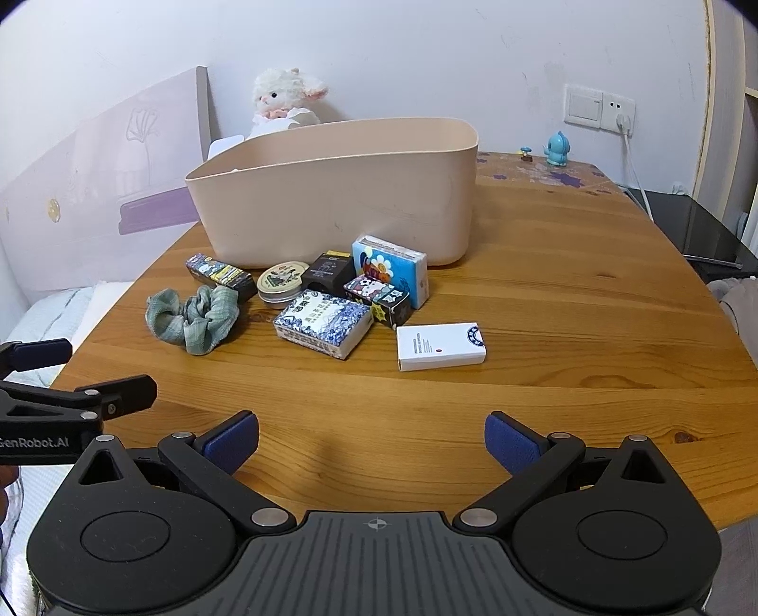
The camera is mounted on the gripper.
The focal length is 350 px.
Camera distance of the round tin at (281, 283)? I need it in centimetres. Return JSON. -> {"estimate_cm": 30.7}
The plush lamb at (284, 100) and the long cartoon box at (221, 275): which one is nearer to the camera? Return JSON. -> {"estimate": "long cartoon box"}
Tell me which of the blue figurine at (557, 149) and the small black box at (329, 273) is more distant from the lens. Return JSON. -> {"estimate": "blue figurine"}
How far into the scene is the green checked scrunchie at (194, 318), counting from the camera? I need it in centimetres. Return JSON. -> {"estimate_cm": 29.2}
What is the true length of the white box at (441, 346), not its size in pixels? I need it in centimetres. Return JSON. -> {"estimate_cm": 6.0}
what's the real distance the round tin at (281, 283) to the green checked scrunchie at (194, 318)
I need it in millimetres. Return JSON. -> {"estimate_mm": 87}
